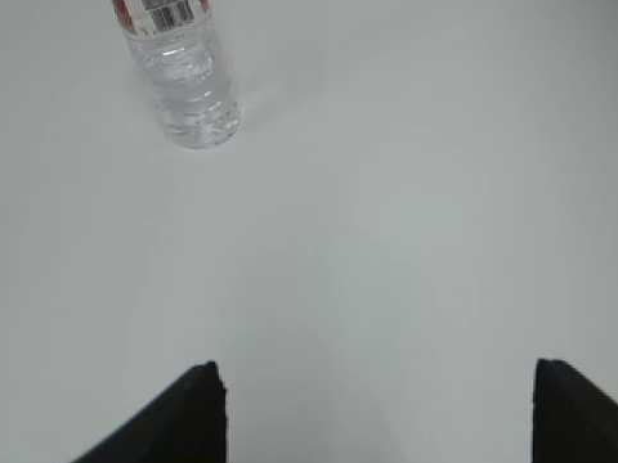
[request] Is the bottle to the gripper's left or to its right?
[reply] Left, judging by the image.
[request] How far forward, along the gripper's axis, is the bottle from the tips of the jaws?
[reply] Still 35.1 cm.
